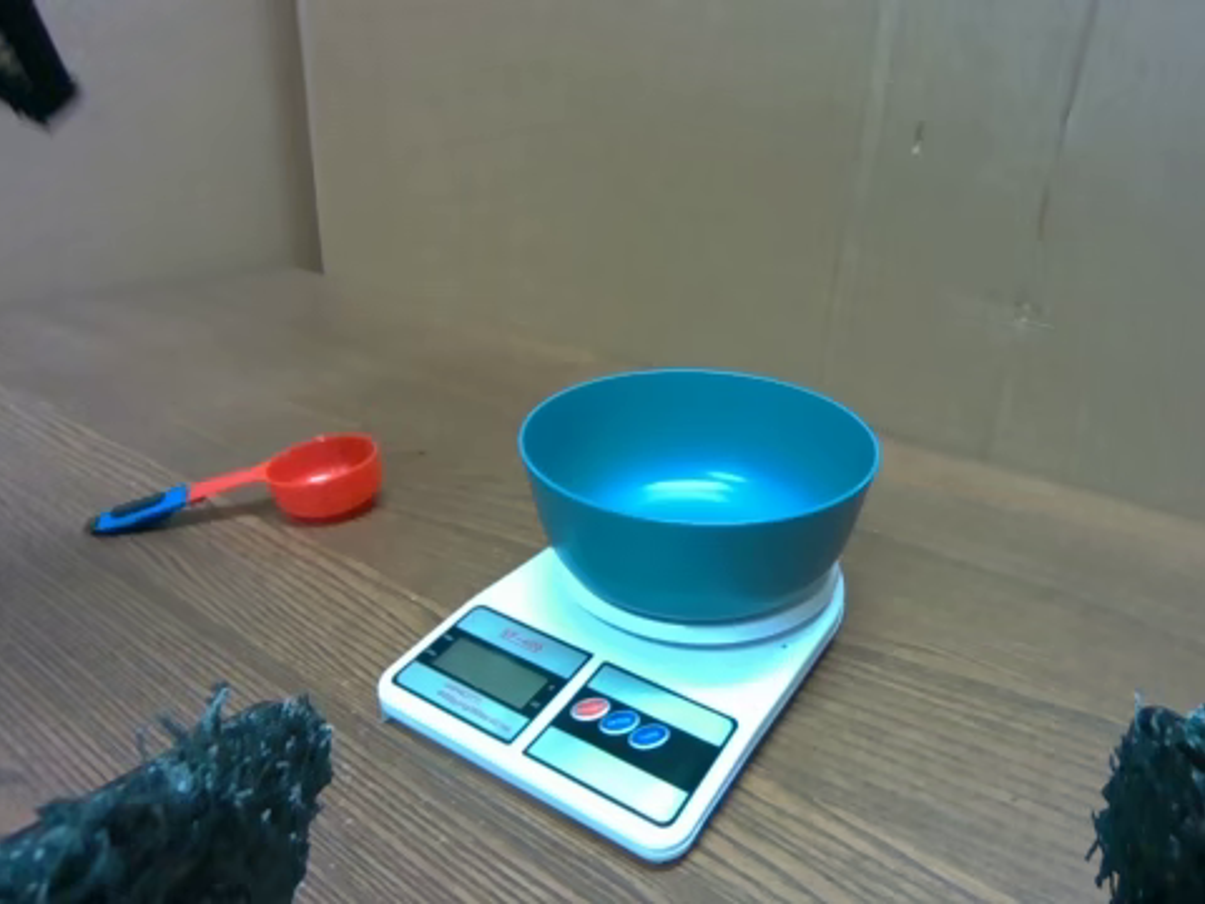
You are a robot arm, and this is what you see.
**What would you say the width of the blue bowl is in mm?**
136

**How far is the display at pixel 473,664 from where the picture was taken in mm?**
351

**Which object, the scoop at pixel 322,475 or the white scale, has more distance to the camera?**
scoop

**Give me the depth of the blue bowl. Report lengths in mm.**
461

